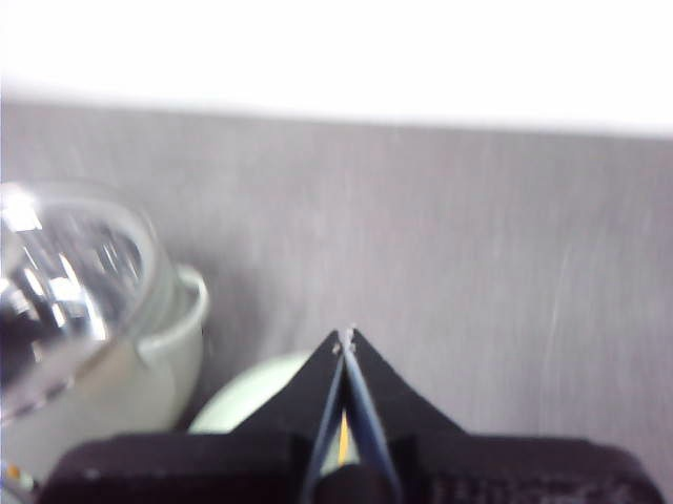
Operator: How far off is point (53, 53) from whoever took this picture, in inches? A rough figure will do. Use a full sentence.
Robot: Looking through the camera, point (53, 53) is about 33 inches away.
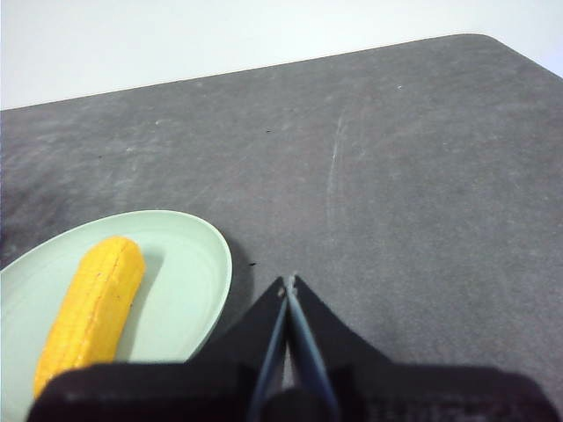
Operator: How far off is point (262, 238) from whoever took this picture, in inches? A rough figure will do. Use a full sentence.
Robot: Looking through the camera, point (262, 238) is about 13 inches away.
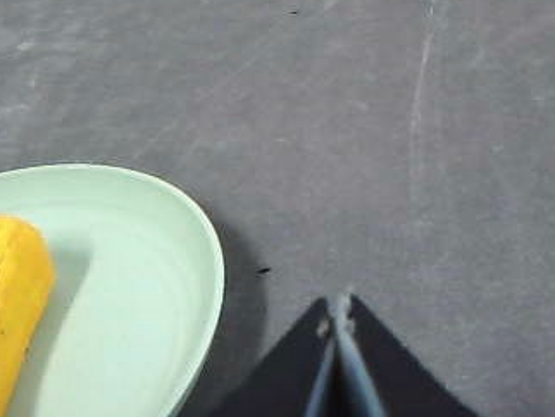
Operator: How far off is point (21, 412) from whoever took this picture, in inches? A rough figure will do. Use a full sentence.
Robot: Looking through the camera, point (21, 412) is about 11 inches away.
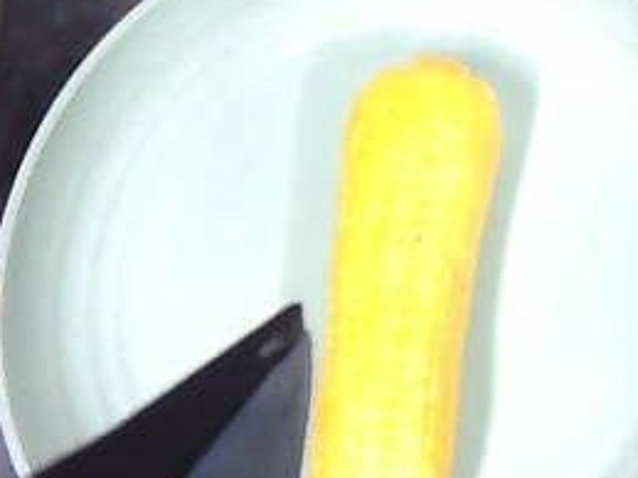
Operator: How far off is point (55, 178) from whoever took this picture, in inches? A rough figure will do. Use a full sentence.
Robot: Looking through the camera, point (55, 178) is about 12 inches away.
